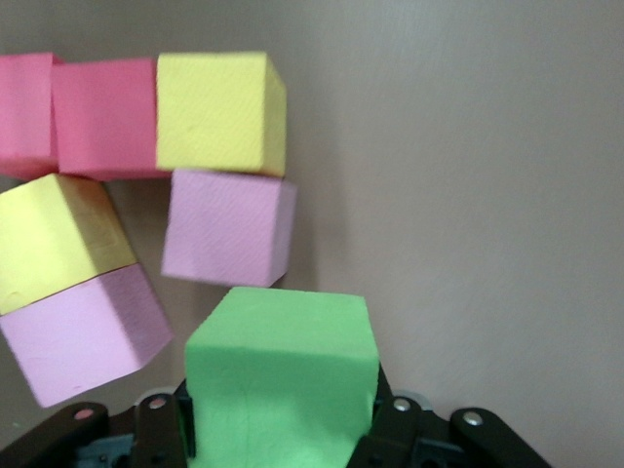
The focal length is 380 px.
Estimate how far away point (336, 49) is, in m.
0.25
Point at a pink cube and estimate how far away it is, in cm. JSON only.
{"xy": [229, 226], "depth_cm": 20.7}
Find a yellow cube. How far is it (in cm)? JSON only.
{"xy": [219, 109], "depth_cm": 19.8}
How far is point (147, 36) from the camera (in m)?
0.26
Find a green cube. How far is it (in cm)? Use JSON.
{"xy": [283, 375], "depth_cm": 11.5}
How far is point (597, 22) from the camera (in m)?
0.23
